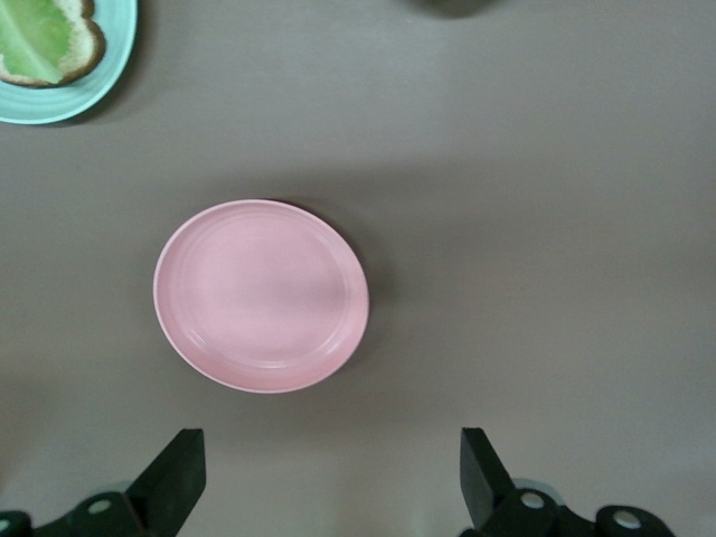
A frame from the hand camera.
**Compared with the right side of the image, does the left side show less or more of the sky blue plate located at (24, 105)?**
More.

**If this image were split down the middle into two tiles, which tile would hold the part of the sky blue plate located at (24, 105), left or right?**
Left.

